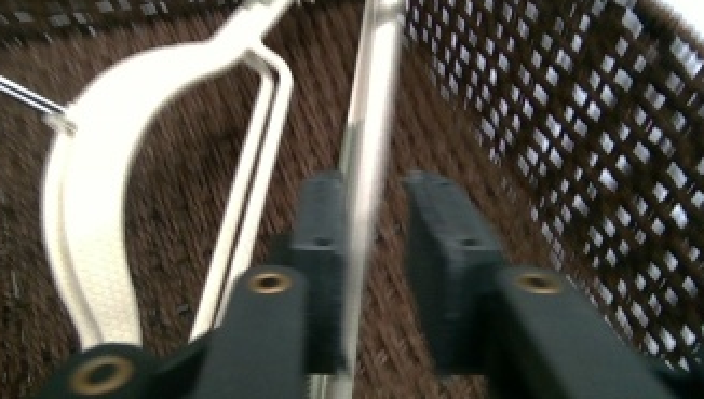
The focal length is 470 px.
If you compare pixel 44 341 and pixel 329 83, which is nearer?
pixel 44 341

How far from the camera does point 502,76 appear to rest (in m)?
0.256

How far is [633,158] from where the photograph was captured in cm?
20.1

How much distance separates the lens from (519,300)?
0.068 metres

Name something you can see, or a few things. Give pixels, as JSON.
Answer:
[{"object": "thin hanger bar", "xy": [370, 108]}]

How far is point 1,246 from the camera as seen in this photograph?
0.654 ft

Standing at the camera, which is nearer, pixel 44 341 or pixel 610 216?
pixel 44 341

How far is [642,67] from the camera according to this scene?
0.606 feet

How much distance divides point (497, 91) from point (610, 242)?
9.6 cm

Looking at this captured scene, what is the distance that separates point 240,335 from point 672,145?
188 millimetres

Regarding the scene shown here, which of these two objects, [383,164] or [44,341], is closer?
[44,341]

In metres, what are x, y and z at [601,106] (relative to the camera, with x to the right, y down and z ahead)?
(0.108, -0.040, 0.207)

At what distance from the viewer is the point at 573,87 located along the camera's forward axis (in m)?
0.217

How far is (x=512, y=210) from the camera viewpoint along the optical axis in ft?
0.862

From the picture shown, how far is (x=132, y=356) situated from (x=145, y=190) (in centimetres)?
18.5

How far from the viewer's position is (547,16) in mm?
216

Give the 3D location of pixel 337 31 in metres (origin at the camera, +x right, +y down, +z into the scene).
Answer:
(-0.010, -0.112, 0.306)

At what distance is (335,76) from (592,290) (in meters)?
0.183
